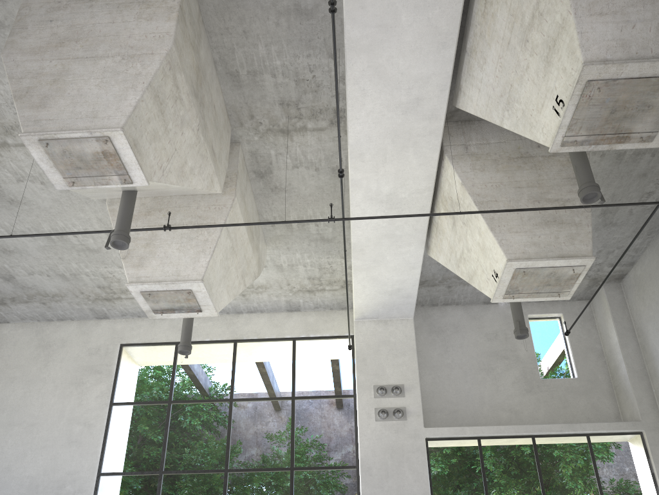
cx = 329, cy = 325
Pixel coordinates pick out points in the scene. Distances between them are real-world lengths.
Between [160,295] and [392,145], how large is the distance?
4172 millimetres

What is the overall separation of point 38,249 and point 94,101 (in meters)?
7.30

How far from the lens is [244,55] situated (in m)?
8.05

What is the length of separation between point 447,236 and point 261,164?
349 centimetres

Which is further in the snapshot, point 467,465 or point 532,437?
point 467,465

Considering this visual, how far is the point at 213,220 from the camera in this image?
8.73 m

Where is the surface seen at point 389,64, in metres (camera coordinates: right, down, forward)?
(0.77, -3.40, 7.36)

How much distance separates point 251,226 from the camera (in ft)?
33.6

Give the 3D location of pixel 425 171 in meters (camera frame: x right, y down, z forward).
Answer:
(1.55, -2.49, 9.09)

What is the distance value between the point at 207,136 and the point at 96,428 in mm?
8550

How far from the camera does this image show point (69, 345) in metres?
14.5

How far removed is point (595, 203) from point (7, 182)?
1103cm

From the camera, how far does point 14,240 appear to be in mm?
11750

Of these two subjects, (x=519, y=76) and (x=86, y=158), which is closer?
(x=86, y=158)

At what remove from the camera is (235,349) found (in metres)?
14.1

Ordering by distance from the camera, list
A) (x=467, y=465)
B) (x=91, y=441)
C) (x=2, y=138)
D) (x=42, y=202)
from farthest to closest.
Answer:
1. (x=467, y=465)
2. (x=91, y=441)
3. (x=42, y=202)
4. (x=2, y=138)

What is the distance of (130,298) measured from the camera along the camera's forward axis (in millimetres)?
13857

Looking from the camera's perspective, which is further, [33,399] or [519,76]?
[33,399]

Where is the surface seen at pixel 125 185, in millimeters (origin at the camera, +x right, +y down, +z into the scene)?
(-2258, -1553, 6267)

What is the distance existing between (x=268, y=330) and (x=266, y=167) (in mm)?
5241

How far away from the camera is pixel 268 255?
12.4 metres

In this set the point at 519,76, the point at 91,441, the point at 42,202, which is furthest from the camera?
the point at 91,441

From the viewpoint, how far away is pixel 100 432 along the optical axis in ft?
43.7
